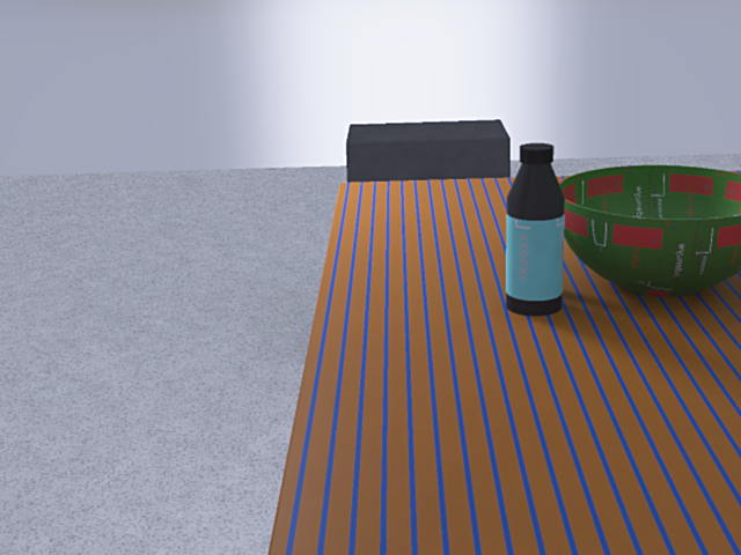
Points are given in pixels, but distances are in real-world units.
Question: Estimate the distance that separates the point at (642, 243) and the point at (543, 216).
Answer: 88 mm

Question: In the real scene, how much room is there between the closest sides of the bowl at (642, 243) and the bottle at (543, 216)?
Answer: 14 mm

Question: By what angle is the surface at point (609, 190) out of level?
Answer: 81°

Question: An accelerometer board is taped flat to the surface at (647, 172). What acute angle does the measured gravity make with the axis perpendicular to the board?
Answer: 89°

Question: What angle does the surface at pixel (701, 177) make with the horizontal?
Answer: 88°

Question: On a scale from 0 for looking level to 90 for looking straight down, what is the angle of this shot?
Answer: 19°

